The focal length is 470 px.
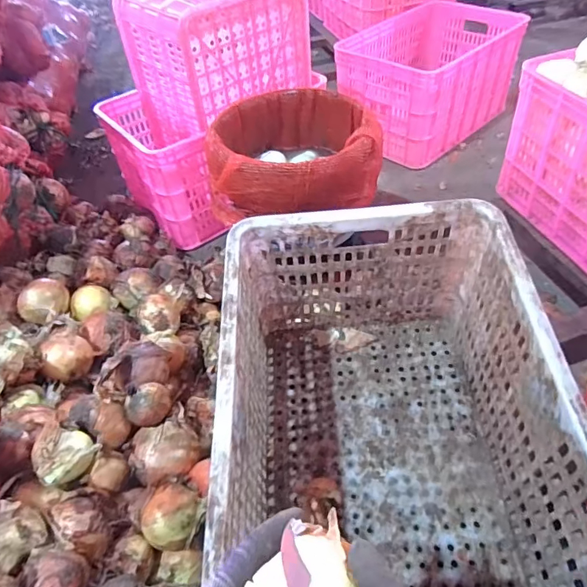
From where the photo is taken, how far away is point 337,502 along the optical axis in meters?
0.649

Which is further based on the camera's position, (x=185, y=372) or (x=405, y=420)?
(x=185, y=372)

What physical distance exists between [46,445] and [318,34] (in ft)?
6.237

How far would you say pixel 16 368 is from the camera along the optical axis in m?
0.713

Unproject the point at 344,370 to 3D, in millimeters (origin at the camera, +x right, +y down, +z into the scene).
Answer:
(85, 128, 783)

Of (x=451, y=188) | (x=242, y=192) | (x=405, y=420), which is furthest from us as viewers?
(x=451, y=188)

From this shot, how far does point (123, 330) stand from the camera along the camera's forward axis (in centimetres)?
88.1

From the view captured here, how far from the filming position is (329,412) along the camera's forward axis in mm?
742

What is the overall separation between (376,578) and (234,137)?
859 millimetres

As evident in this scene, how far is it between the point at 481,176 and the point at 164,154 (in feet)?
2.854

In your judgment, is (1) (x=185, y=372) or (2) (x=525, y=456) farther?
(1) (x=185, y=372)

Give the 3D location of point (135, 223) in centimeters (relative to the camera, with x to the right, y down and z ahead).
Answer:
(-37.3, -16.5, 109.5)

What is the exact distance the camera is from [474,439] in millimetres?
698

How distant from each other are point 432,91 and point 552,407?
3.327 feet

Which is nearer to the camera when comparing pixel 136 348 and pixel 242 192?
pixel 136 348

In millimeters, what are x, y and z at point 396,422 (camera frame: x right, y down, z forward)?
(158, 198, 724)

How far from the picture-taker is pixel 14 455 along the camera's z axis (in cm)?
63.0

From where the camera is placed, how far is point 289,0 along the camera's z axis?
1.050 metres

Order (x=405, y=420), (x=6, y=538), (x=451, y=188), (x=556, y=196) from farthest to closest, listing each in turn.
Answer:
1. (x=451, y=188)
2. (x=556, y=196)
3. (x=405, y=420)
4. (x=6, y=538)

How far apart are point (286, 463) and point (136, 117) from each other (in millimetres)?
1015

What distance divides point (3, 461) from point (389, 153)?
122.8 cm

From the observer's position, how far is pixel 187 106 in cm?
108.0

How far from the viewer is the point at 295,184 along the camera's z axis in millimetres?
797
